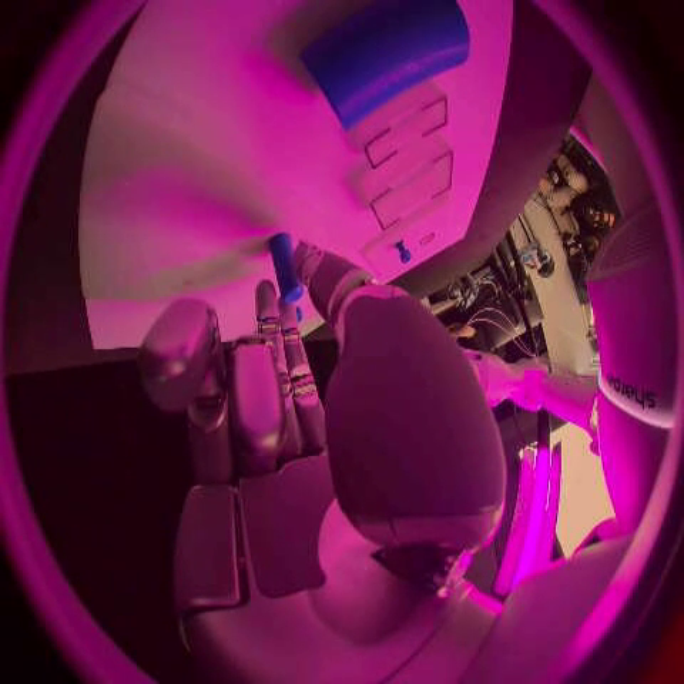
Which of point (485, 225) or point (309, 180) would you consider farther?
point (485, 225)

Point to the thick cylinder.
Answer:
(386, 59)

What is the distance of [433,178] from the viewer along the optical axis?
11.3cm

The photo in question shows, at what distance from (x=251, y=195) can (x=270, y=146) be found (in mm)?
28

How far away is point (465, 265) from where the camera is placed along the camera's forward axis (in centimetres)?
48.9

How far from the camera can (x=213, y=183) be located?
75 mm

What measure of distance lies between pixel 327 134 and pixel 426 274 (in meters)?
0.390

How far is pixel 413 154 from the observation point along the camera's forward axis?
9.4 cm

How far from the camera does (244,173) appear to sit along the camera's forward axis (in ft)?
0.265

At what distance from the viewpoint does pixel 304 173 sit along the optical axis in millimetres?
98

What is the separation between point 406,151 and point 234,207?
0.109 metres

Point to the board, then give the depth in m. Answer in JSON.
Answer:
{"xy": [185, 187], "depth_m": 0.068}

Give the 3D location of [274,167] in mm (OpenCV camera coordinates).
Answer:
(-36, -78, 87)

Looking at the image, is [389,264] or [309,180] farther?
[389,264]

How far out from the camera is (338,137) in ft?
0.279

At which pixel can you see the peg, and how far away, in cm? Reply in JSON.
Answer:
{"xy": [285, 265], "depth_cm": 11.8}

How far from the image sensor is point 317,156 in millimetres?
91

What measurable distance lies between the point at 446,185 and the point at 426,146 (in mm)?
46

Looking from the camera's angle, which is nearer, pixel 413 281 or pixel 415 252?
pixel 415 252

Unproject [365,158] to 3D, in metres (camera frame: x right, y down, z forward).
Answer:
(0.018, -0.096, 0.104)
